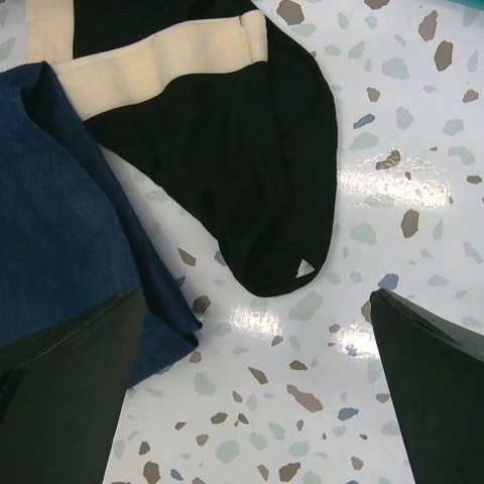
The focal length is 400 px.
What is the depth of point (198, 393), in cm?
31.1
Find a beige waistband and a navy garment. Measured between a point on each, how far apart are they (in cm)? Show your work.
Beige waistband: at (125, 76), depth: about 29.4 cm
Navy garment: at (38, 237), depth: about 29.2 cm
Difference across the image: about 13.6 cm
Depth difference = 29.4 - 29.2 = 0.2 cm
Total distance = sqrt(difference across the image^2 + depth difference^2) = sqrt(13.6^2 + 0.2^2) = 13.6 cm
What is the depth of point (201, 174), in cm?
27.4
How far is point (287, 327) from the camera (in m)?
0.300
